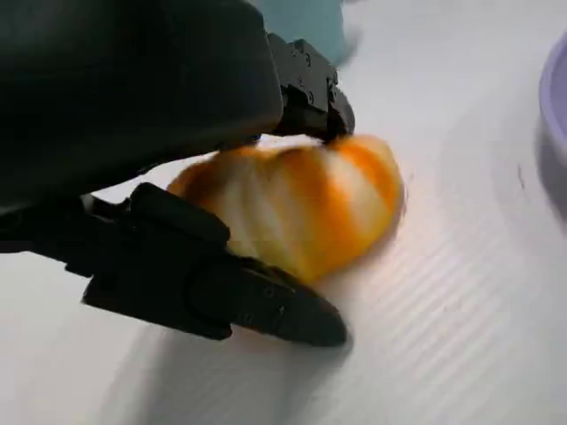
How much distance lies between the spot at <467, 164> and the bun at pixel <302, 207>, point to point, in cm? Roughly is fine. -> 8
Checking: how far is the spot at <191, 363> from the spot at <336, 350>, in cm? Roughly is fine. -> 6
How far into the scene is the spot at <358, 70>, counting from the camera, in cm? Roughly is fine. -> 25
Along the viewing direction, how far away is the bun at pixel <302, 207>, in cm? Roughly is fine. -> 13
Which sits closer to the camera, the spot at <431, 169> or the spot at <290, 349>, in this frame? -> spot at <290, 349>
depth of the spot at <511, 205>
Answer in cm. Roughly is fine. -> 13
